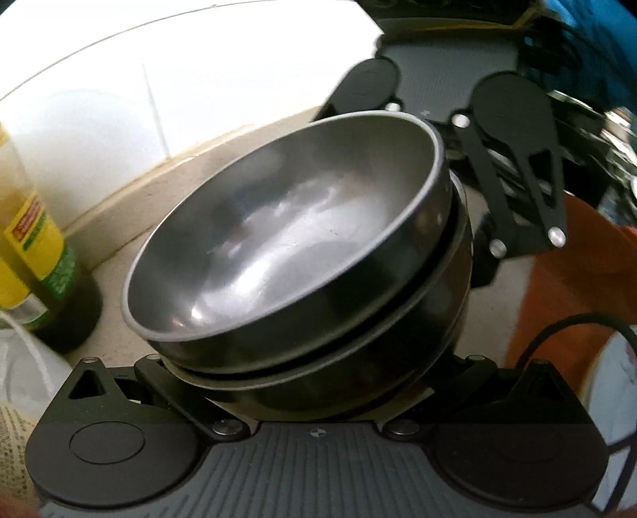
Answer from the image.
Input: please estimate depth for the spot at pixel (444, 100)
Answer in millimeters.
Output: 113 mm.
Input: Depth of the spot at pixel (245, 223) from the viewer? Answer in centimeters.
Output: 14 cm.
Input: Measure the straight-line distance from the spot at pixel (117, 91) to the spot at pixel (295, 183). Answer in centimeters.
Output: 34 cm.
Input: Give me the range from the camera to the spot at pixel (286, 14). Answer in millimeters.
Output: 378 mm.
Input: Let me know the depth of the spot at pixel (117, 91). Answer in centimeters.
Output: 27 cm.
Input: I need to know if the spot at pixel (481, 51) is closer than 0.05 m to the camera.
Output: No.
